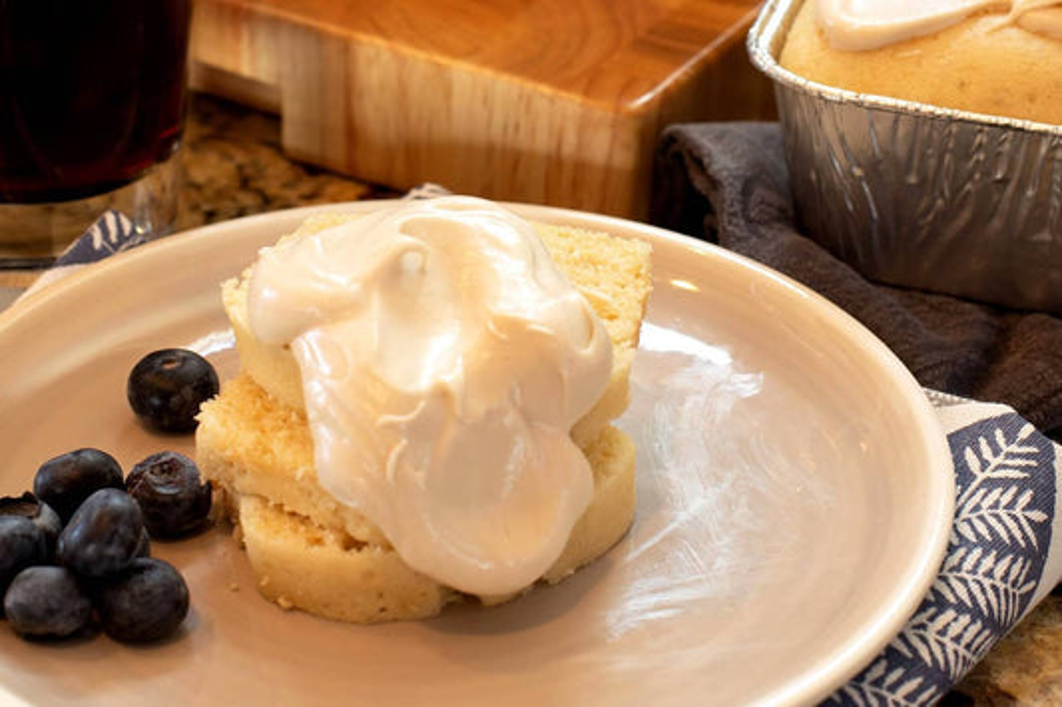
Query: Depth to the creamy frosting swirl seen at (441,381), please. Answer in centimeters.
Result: 35.3 centimeters
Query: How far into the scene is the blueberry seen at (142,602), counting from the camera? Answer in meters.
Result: 0.359 meters
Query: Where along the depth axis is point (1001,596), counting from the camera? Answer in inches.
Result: 15.1 inches
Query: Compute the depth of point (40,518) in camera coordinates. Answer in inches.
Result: 14.5 inches
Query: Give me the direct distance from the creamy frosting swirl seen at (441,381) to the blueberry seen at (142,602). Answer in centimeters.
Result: 6.2 centimeters
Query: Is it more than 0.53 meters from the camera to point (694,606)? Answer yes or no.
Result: no
